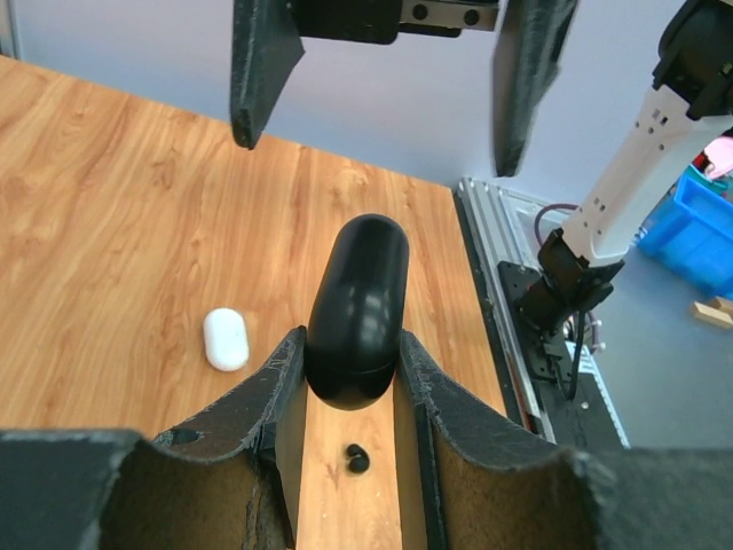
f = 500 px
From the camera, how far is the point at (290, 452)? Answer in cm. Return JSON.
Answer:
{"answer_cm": 9.5}
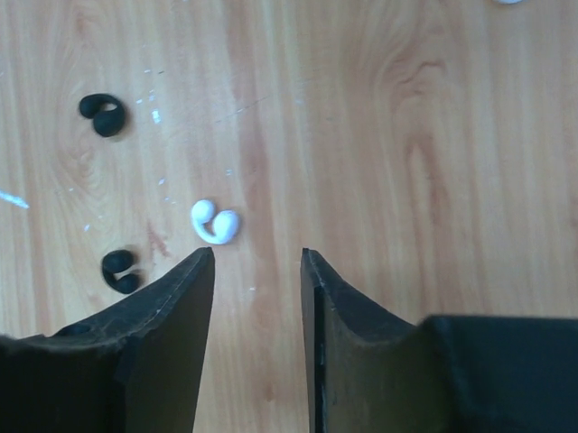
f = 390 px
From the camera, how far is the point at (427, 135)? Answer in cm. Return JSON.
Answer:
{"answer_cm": 22.0}
